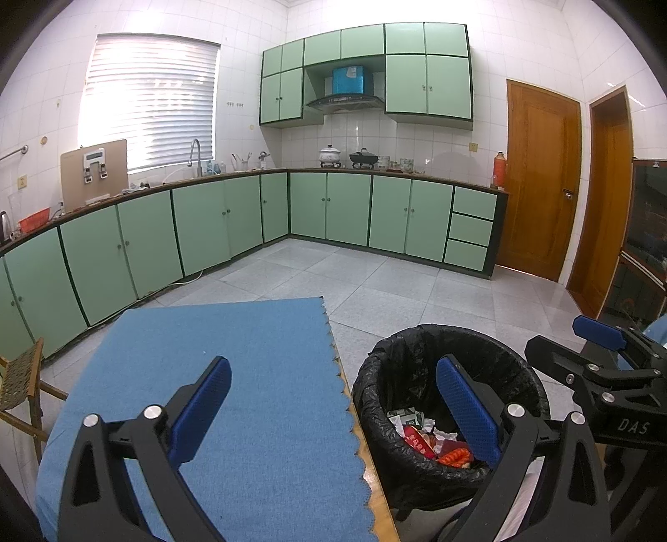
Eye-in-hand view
Roughly how much farther back than the spot at 536,309 is the spot at 221,265? No need to be exact.
=> by 0.6 metres
Compute the depth of the spot at 282,237 in camera coordinates. No need to be exact.
=> Roughly 2.7 metres.
Please identify which of the spot at 258,90 and the spot at 127,175 is nearest the camera.
=> The spot at 127,175, by the look of it.
In this picture, how far from the camera is the spot at 466,134? No need to be exact.
=> About 1.9 metres.
